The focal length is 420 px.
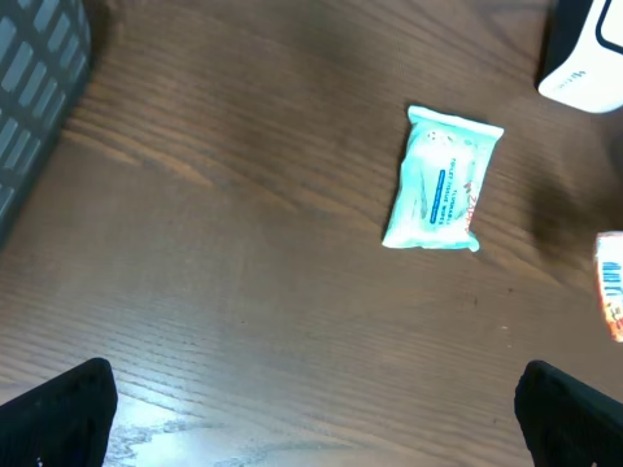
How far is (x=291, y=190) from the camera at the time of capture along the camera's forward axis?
1.198 ft

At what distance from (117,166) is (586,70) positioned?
420mm

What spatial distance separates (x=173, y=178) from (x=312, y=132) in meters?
0.12

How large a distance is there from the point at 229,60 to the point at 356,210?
0.560ft

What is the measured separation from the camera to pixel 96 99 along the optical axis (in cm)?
33.7

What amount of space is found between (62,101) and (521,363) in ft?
1.46

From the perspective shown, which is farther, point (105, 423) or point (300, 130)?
point (300, 130)

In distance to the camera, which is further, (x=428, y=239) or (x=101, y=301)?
(x=428, y=239)

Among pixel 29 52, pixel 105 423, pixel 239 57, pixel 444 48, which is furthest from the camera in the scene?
pixel 444 48

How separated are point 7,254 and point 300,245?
224 mm

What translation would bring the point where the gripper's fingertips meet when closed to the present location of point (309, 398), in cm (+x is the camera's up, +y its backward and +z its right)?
(-10.6, -25.9, -0.1)

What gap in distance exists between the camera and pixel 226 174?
0.35 meters

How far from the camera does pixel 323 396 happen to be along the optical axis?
1.172ft

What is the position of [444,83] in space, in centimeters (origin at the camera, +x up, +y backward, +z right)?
(14.5, -40.7, 12.9)

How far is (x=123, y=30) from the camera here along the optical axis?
0.35m

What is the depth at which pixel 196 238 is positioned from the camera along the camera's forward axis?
345 millimetres

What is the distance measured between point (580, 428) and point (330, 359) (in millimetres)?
298

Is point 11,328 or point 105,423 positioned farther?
point 11,328

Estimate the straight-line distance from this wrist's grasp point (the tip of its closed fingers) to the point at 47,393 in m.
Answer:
0.05

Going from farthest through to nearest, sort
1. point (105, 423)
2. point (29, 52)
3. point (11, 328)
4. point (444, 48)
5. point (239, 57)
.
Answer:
point (444, 48)
point (239, 57)
point (11, 328)
point (29, 52)
point (105, 423)

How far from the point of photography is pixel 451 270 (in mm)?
392

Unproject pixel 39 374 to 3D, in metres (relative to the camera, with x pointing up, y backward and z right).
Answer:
(-0.105, -0.312, -0.203)

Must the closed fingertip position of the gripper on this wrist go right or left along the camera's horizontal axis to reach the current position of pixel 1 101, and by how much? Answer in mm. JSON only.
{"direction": "left", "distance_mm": 157}

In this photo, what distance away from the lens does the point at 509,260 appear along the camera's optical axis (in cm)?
40.7

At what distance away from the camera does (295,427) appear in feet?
1.15

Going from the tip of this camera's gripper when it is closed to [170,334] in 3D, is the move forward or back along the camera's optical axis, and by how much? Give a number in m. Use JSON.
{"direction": "forward", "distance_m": 0.240}

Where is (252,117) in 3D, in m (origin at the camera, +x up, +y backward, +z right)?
(0.100, -0.363, -0.051)
